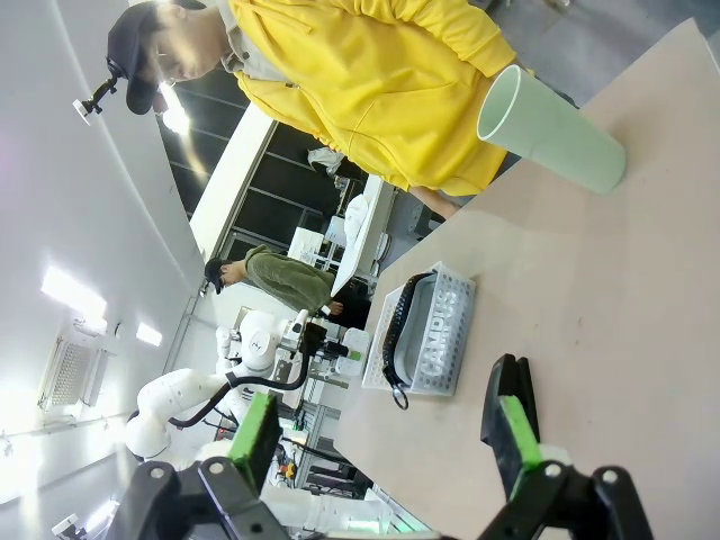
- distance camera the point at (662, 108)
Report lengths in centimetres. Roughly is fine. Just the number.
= 32
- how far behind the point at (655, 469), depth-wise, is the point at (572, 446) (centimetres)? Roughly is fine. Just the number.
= 10
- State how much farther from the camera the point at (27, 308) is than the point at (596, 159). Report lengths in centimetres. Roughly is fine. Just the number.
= 148
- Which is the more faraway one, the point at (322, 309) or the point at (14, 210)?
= point at (322, 309)
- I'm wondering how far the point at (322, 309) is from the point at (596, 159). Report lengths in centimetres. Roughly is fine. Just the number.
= 229
